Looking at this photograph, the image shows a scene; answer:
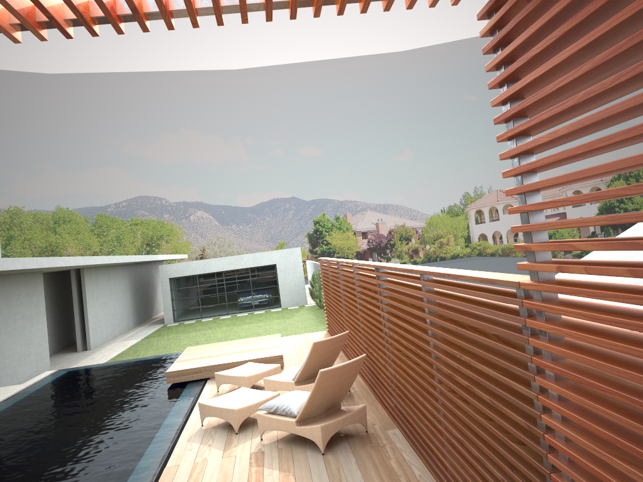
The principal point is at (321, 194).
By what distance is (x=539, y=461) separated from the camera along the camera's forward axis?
2.62 metres

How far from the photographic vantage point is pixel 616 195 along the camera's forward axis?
69.9 inches

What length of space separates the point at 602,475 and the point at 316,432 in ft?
12.4

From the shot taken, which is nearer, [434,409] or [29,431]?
[434,409]

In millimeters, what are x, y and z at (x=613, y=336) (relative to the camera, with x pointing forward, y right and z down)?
(1967, 1034, 505)

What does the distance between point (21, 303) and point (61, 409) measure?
741 centimetres

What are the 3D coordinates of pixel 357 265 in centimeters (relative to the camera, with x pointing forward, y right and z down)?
(797, 52, 102)

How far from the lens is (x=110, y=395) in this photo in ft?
30.7

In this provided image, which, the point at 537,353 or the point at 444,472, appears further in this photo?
the point at 444,472

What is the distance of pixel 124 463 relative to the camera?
5.93 meters

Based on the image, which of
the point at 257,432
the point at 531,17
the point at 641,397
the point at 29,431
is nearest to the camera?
the point at 641,397

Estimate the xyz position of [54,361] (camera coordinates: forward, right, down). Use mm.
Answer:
(18426, -8872, 5540)

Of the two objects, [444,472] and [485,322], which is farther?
[444,472]

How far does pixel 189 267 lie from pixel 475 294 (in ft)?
80.8

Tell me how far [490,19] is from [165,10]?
148 centimetres

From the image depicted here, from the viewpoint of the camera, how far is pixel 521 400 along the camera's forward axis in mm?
2741

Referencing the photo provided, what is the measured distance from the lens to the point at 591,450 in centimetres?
211

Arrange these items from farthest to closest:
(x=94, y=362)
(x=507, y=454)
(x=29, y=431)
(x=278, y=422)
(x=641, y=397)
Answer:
(x=94, y=362)
(x=29, y=431)
(x=278, y=422)
(x=507, y=454)
(x=641, y=397)

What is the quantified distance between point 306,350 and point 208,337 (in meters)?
9.25

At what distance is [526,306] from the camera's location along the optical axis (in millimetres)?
2513

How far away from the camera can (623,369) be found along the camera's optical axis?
185 cm

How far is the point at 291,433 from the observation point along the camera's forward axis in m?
6.18

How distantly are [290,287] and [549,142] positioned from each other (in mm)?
25188
